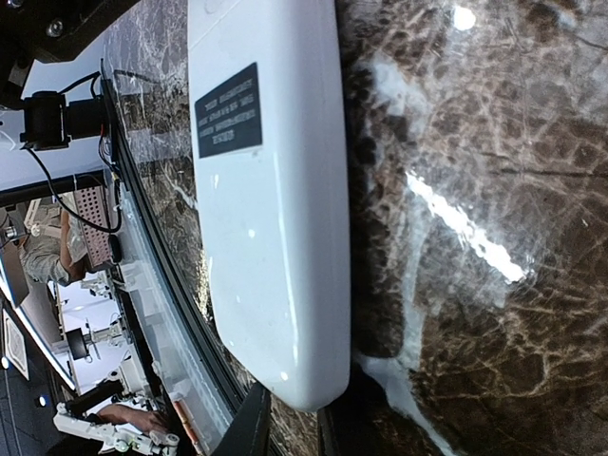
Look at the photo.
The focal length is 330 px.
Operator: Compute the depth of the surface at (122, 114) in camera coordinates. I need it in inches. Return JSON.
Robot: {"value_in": 13.0}
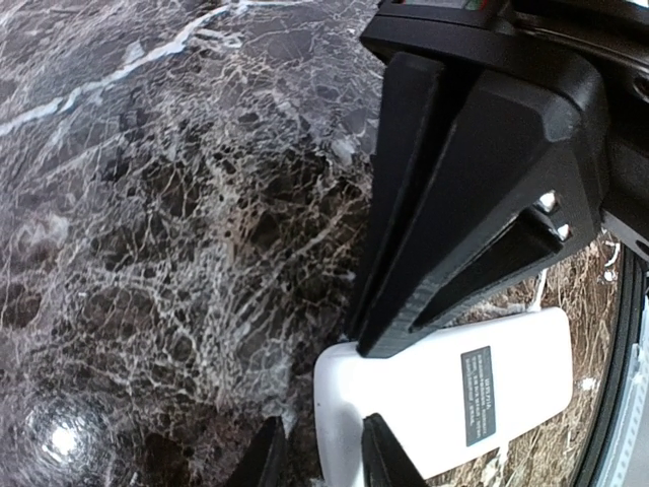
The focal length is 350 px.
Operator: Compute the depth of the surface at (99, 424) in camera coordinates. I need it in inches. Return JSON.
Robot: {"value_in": 3.2}
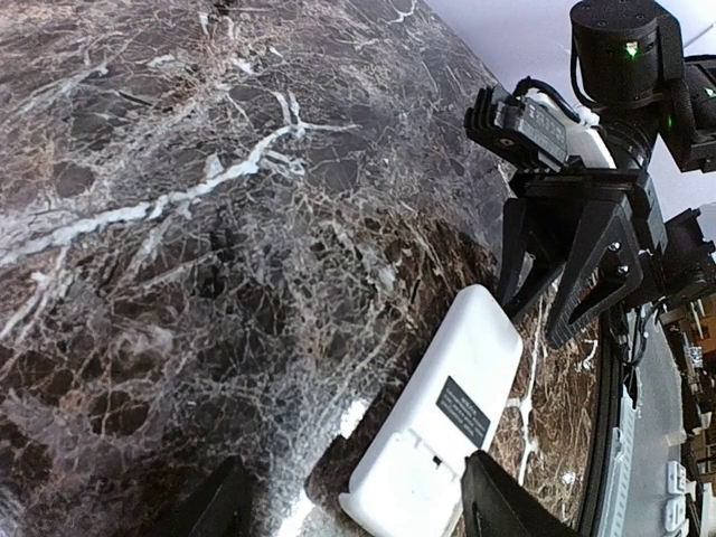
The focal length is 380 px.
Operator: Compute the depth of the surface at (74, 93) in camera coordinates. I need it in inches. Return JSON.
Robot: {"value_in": 4.8}
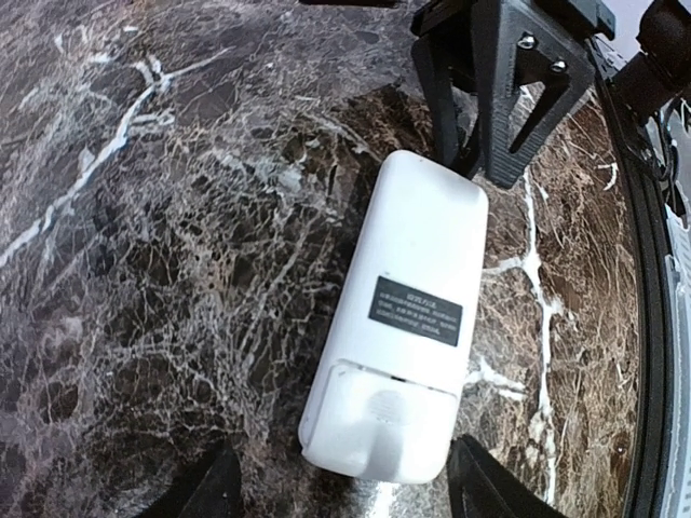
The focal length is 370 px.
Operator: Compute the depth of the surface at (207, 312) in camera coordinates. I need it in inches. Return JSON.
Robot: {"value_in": 5.1}
